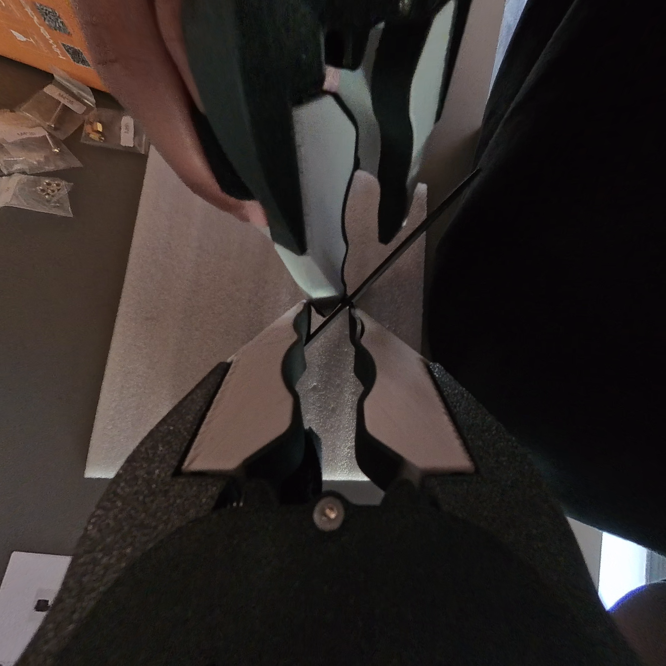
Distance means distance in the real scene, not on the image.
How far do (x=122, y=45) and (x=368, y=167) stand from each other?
10.1 centimetres

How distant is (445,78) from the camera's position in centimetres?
10.7

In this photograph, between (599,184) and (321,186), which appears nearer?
(321,186)

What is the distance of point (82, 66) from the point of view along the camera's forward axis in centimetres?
24.1

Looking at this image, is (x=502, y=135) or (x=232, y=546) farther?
(x=502, y=135)

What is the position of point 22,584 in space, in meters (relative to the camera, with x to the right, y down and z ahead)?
(-0.229, 0.186, 0.206)

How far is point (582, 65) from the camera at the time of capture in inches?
5.46

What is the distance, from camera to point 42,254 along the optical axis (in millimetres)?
238

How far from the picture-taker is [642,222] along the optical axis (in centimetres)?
11.9

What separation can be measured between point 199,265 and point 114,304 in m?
0.077

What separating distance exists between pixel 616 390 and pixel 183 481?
0.182 metres

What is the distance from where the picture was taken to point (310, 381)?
0.262 m

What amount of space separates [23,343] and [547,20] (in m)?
0.443

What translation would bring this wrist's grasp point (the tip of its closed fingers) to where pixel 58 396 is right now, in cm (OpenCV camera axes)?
(-22.2, 6.6, 7.3)

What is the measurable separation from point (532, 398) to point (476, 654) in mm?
177

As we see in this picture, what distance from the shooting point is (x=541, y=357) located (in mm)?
169

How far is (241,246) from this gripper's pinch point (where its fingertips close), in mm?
160

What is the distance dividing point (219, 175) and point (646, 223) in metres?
0.169

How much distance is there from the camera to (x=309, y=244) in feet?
0.305

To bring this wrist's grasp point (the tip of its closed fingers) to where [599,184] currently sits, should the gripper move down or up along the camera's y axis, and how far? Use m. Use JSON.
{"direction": "up", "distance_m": 0.057}

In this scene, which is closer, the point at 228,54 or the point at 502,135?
the point at 228,54

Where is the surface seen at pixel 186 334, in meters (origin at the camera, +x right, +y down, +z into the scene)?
(-0.130, 0.001, 0.248)

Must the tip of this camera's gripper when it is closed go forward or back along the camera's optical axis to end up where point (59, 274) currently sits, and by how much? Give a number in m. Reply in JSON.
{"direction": "forward", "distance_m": 0.086}

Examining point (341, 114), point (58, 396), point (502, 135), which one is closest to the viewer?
point (341, 114)

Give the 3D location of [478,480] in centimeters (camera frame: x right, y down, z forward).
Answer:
(3.2, 3.2, 6.1)

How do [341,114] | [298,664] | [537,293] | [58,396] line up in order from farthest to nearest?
1. [58,396]
2. [537,293]
3. [341,114]
4. [298,664]

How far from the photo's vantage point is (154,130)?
0.082 metres
